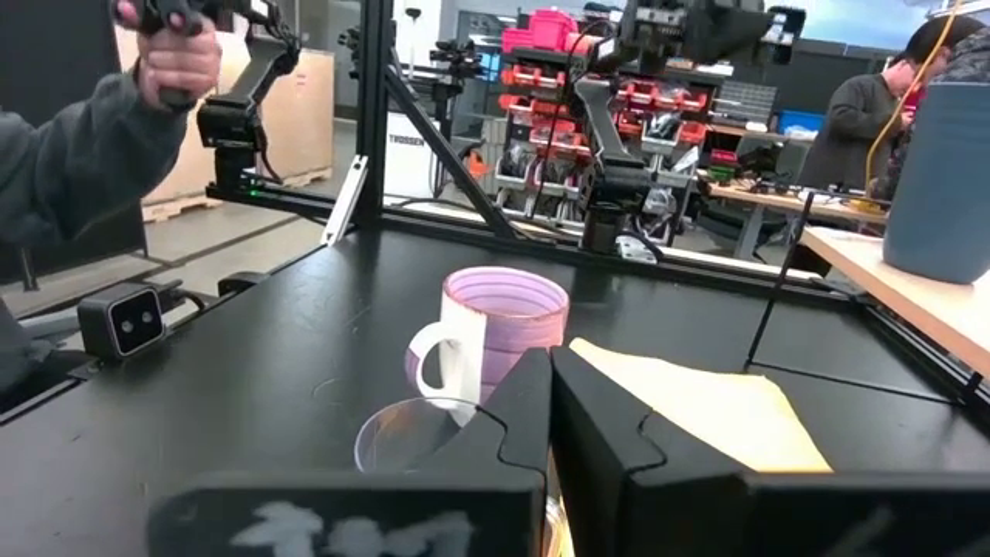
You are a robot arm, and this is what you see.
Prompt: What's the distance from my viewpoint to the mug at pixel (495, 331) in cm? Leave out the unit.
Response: 30.7

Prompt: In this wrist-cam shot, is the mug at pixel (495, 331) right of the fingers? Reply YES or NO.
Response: NO

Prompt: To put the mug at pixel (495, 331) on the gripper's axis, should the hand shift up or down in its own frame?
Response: down

